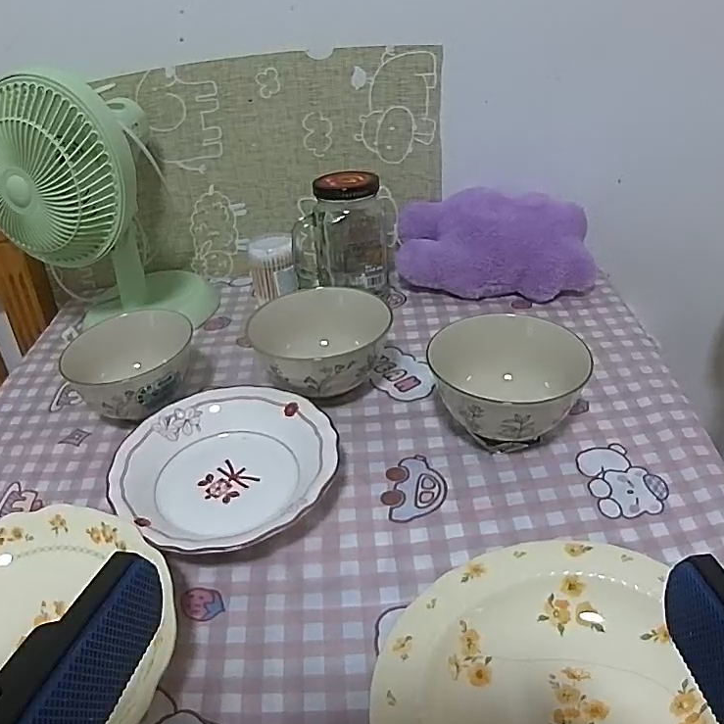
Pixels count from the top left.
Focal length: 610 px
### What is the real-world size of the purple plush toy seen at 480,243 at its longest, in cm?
21.5 cm.

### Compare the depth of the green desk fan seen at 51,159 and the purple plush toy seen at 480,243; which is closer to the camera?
The green desk fan.

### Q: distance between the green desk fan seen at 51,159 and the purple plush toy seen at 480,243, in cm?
45.4 cm.

